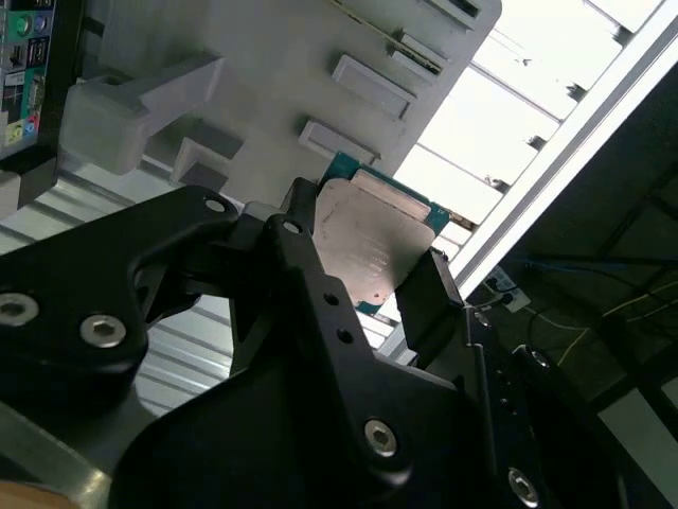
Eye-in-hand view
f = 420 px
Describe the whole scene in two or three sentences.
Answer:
A black gripper with silver screws holds a computer processor with a metal lid and a green edge. Beneath it is a grey panel with raised and slotted parts, next to a ridged pale surface and a bright white area. Part of a board with colourful ports shows at the upper left, and some cables lie in the dark area on the right.
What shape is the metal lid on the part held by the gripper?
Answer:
It is roughly square with rounded corners.
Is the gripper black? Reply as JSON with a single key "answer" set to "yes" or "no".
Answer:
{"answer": "yes"}
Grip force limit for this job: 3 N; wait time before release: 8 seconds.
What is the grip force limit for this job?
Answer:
The grip force limit is 3 N.
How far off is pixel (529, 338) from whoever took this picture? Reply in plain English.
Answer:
57.4 inches, roughly.
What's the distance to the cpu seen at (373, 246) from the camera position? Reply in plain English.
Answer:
It's roughly 5.9 inches from the lens.
